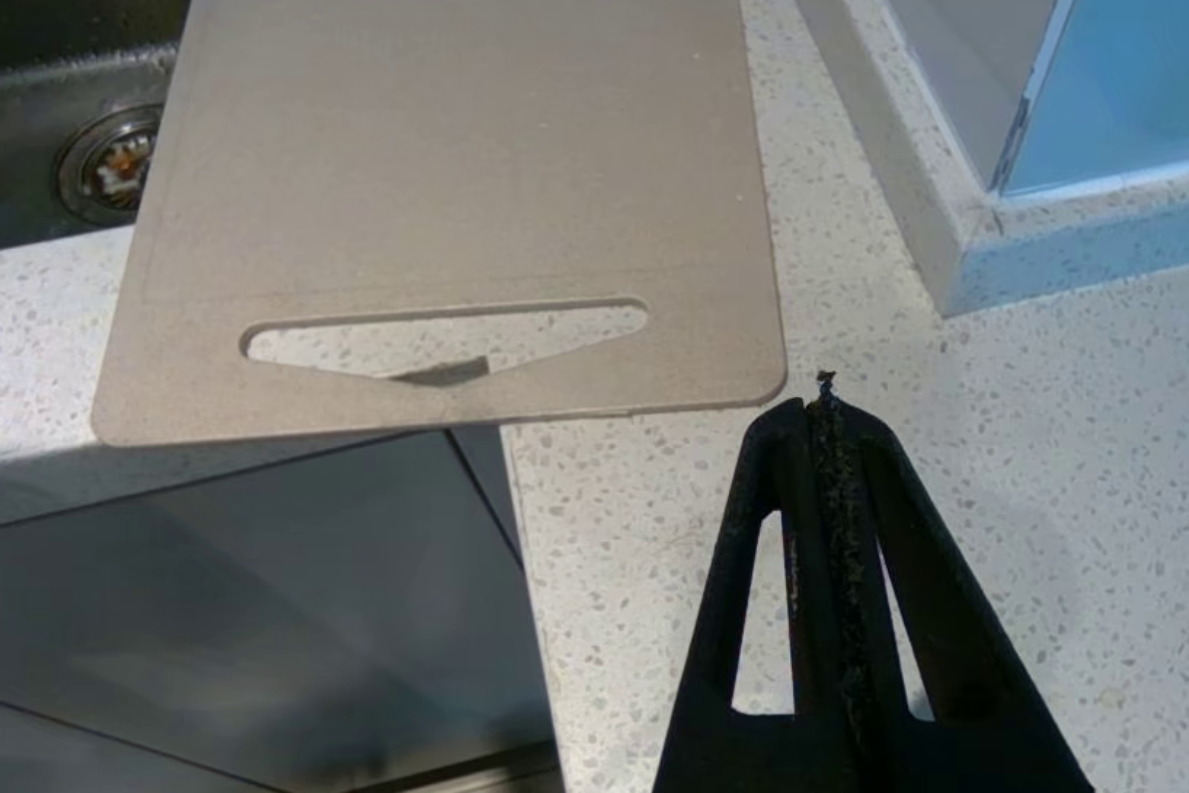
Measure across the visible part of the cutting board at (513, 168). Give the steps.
True size ≈ 25.2 cm
Opposite edges: (145, 193), (757, 153)
Size in pixels = √((757 - 145)² + (193 - 153)²) = 613 px
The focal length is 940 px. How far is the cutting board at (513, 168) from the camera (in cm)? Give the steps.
Distance = focal length · true size / size in pixels = 940 · 25.2 / 613 = 38.6 cm
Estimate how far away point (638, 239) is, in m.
0.372
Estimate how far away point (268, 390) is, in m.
0.343
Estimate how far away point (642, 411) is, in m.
0.340
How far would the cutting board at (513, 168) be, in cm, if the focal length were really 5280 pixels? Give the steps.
Distance = focal length · true size / size in pixels = 5280 · 25.2 / 613 = 217.1 cm
